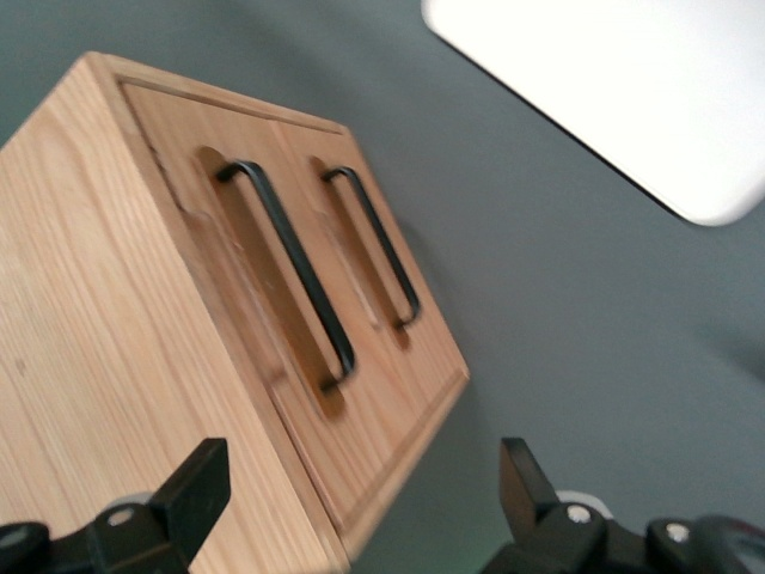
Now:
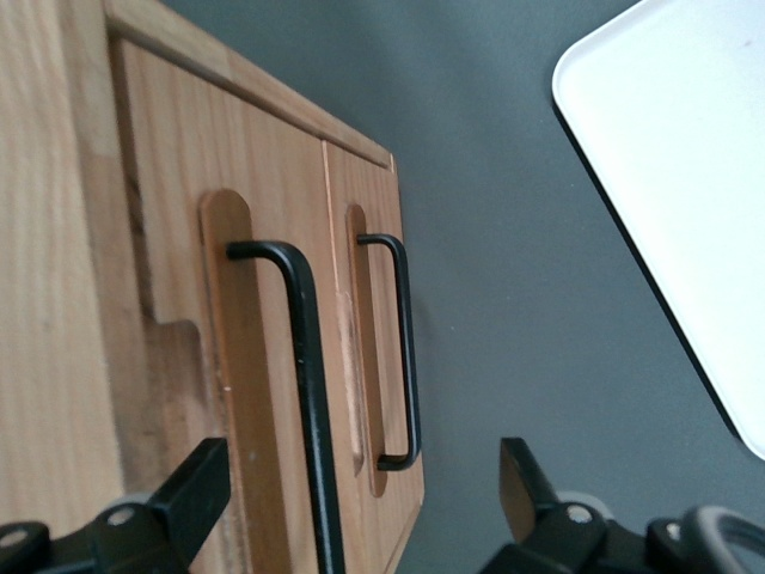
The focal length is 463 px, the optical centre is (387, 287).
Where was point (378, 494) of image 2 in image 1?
[405, 350]
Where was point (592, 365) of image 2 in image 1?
[550, 214]
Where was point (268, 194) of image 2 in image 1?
[236, 151]
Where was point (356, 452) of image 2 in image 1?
[374, 321]
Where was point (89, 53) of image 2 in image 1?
[111, 90]
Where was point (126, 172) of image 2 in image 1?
[146, 142]
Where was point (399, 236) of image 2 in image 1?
[370, 180]
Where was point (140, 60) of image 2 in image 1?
[135, 90]
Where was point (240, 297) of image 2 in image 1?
[233, 202]
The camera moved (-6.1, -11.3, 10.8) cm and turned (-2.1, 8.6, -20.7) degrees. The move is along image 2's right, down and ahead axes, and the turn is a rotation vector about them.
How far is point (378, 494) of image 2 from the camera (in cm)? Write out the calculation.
In image 1: (405, 350)
Lens distortion: small
With the camera's turn undone = (405, 350) rotated by (2.1, -8.6, 20.7) degrees = (316, 323)
Shift in y = 323 - 494 = -171 px
Pixels from centre = 323 - 287 = 36 px
Depth = (focal length * move down - pixels from centre * move ahead) / shift = (463 * (-11.3) - 36 * 10.8) / (-171) = (-5231.9 - 388.8) / (-171) = -5620.7 / (-171) = 32.9 cm
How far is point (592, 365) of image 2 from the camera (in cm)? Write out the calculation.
In image 1: (550, 214)
Lens distortion: small
With the camera's turn undone = (550, 214) rotated by (2.1, -8.6, 20.7) degrees = (495, 248)
Shift in y = 248 - 365 = -117 px
Pixels from centre = 248 - 287 = -39 px
Depth = (focal length * move down - pixels from centre * move ahead) / shift = (463 * (-11.3) - (-39) * 10.8) / (-117) = (-5231.9 - (-421.2)) / (-117) = -4810.7 / (-117) = 41.1 cm
